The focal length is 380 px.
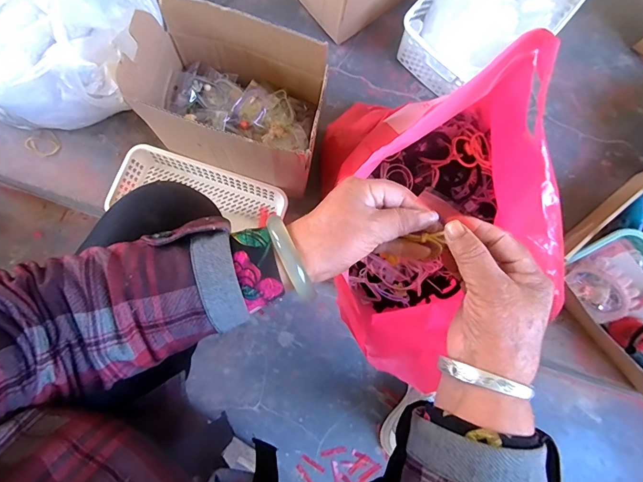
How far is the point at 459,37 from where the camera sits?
58.0cm

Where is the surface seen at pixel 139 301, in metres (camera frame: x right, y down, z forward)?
(-0.134, 0.044, 0.270)

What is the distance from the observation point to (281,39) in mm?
450

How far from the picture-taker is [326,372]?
778mm

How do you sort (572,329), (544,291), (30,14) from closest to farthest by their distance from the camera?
(544,291)
(30,14)
(572,329)

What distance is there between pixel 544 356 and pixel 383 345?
35.0cm

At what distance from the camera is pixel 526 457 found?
25.3cm

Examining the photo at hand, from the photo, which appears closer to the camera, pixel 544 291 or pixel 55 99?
pixel 544 291

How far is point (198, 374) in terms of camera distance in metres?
0.76

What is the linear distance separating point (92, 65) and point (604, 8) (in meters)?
0.94

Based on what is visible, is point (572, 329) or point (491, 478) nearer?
point (491, 478)

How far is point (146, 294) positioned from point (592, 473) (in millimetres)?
953

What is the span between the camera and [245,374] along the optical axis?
2.505ft

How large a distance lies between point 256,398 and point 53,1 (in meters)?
0.74

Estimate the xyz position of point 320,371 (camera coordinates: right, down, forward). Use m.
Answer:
(-0.007, 0.260, 0.777)

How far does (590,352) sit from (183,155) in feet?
2.35

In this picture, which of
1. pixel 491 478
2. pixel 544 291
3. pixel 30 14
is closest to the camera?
pixel 491 478

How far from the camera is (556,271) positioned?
380mm

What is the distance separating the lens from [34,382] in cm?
24.3

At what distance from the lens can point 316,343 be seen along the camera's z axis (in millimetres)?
786

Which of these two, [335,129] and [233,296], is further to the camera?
[335,129]

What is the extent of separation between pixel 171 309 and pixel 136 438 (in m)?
0.09

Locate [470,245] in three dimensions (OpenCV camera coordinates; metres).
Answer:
(0.105, 0.002, 0.280)
